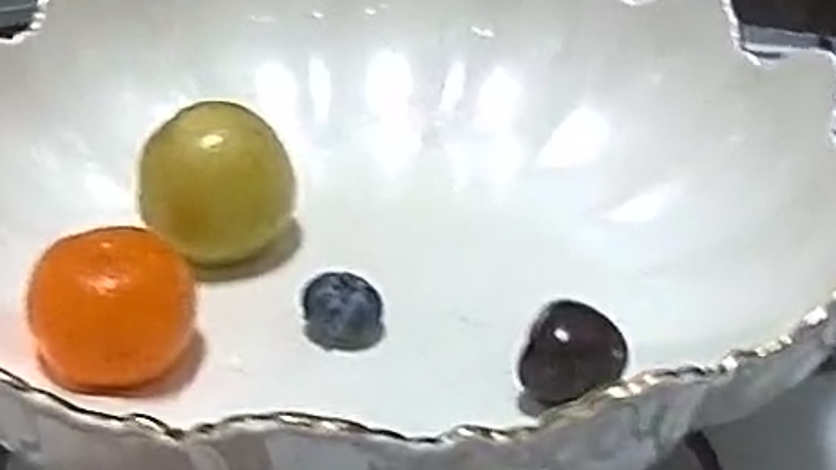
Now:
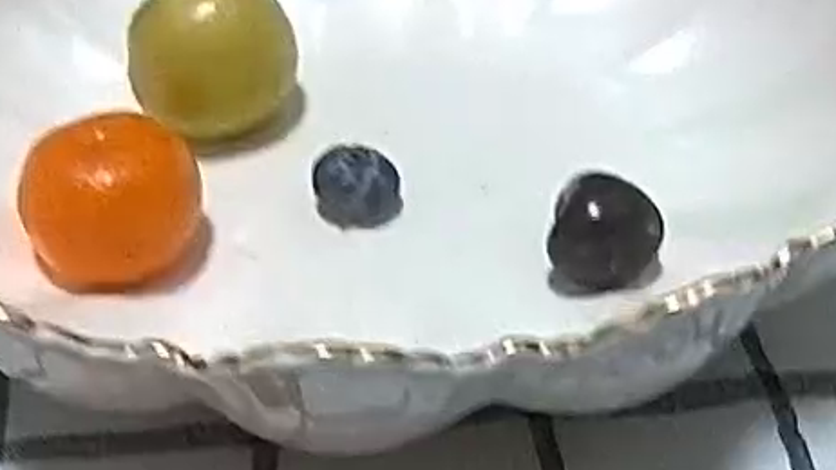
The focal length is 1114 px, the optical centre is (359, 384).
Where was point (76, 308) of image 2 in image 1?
[73, 404]
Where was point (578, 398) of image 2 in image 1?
out of view
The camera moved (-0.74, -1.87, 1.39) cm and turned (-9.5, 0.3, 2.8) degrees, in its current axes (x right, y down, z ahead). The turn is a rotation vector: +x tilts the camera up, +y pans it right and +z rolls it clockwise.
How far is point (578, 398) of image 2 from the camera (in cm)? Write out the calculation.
Match in image 1: out of view, so can't triangulate
Depth ≈ 20.4 cm
